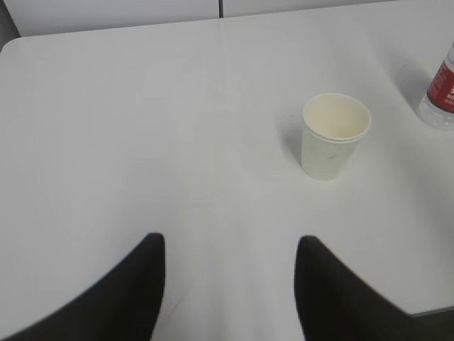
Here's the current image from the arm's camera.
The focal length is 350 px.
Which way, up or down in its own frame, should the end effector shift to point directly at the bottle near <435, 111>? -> Down
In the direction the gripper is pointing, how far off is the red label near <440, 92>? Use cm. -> 33.7 centimeters
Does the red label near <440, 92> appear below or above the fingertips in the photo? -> Above
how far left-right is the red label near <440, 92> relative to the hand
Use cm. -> 26.0 centimeters right
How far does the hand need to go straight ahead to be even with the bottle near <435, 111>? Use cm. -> 35.2 centimeters
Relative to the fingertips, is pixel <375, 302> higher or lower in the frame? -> Lower
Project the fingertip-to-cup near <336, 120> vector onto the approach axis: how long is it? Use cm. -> 28.6 centimeters
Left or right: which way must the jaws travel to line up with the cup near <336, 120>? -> Right
